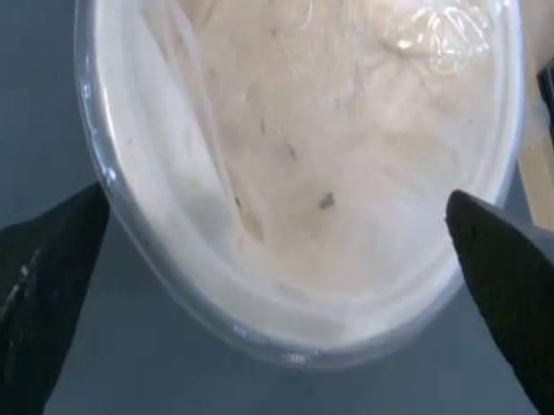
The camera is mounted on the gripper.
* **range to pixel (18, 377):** 3 inches.
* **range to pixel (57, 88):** 6 inches.
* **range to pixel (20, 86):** 5 inches.
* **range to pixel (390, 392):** 9 inches.
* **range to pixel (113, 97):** 4 inches.
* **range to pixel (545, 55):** 17 inches.
